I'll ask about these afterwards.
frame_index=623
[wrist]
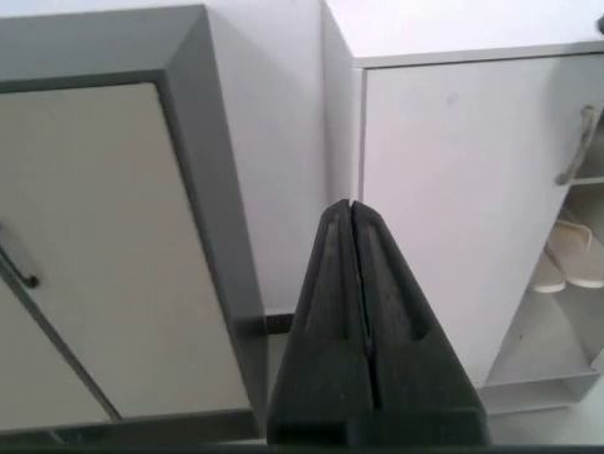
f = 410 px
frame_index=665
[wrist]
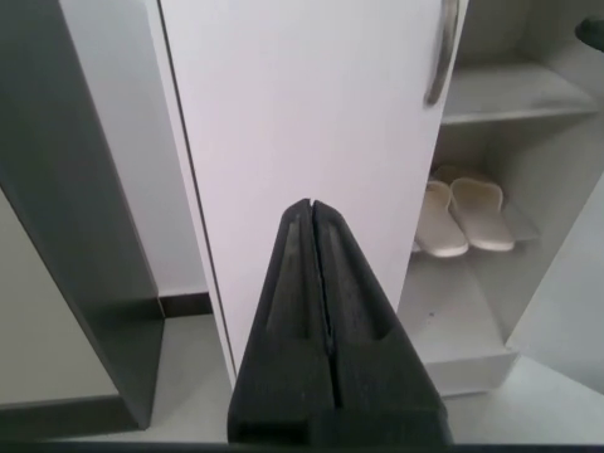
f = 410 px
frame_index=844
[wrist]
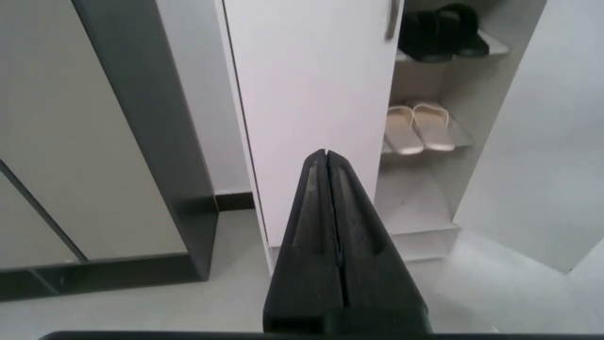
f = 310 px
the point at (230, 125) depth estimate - 82 centimeters
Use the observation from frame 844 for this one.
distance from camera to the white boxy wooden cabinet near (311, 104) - 50 centimeters
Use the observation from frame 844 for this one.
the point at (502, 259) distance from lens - 84 centimeters
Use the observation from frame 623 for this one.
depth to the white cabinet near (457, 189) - 45 centimeters
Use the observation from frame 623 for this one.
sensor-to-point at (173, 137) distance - 40 centimeters
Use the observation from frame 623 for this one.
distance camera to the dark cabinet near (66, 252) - 48 centimeters
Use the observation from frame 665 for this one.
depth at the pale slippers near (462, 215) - 63 centimeters
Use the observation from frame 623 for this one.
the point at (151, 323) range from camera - 57 centimeters
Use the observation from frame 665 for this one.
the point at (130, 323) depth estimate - 69 centimeters
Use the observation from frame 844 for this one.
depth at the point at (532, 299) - 76 centimeters
